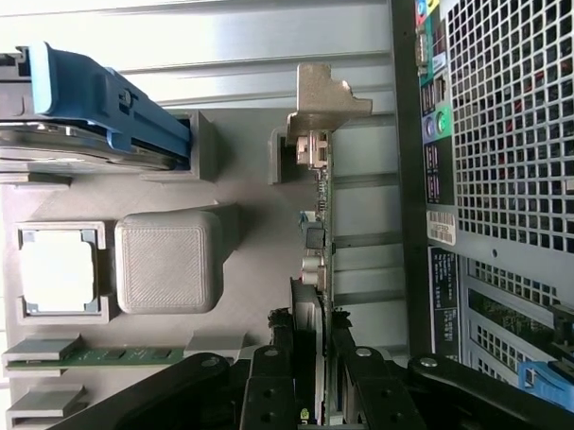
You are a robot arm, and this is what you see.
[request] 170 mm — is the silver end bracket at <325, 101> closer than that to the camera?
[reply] yes
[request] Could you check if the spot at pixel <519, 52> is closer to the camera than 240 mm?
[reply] yes
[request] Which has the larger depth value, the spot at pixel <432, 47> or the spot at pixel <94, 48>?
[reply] the spot at pixel <94, 48>
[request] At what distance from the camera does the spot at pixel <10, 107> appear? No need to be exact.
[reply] 91 mm
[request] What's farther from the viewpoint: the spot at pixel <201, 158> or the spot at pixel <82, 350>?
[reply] the spot at pixel <82, 350>
